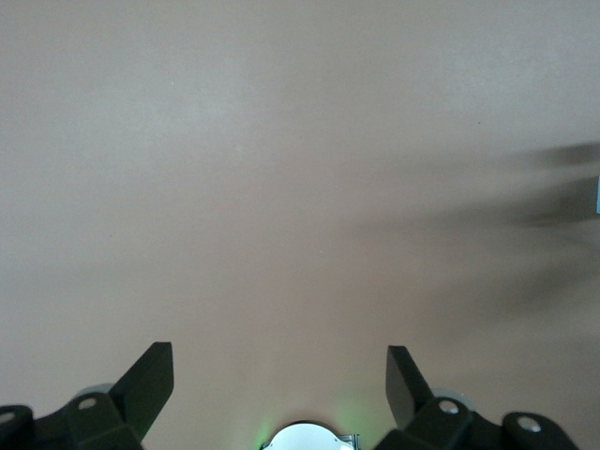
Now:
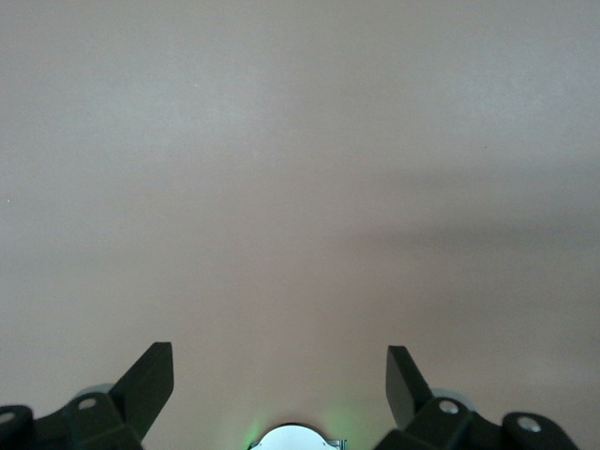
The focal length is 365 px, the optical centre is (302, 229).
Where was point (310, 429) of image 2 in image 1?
[321, 426]
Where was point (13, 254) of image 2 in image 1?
[5, 271]
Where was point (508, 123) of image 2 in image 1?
[501, 95]
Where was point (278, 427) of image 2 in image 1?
[289, 425]
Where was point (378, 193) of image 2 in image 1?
[370, 180]
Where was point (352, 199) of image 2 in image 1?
[343, 188]
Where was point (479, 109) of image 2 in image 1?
[469, 83]
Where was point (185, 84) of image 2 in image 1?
[161, 83]
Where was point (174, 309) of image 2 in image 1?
[172, 315]
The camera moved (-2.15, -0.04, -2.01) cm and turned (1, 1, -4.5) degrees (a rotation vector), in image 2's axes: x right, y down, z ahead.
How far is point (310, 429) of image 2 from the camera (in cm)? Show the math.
Match in image 1: (321, 426)
Lens distortion: small
Corrected for the turn = (321, 426) rotated by (-1, -1, 4.5) degrees = (299, 435)
Parallax in x = 299 - 310 = -11 px
Pixels from centre = 299 - 302 = -3 px
Depth = (focal length * move right - pixels from centre * move ahead) / parallax = (365 * (-2.15) - (-3) * (-2.01)) / (-11) = (-784.75 - 6.03) / (-11) = -790.78 / (-11) = 71.9 cm
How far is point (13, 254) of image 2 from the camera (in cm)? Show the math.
Match in image 1: (5, 271)
Lens distortion: small
Corrected for the turn = (5, 271) rotated by (-1, -1, 4.5) degrees = (-9, 254)
Parallax in x = -9 - 13 = -22 px
Pixels from centre = -9 - 302 = -311 px
Depth = (focal length * move right - pixels from centre * move ahead) / parallax = (365 * (-2.15) - (-311) * (-2.01)) / (-22) = (-784.75 - 625.11) / (-22) = -1409.86 / (-22) = 64.1 cm
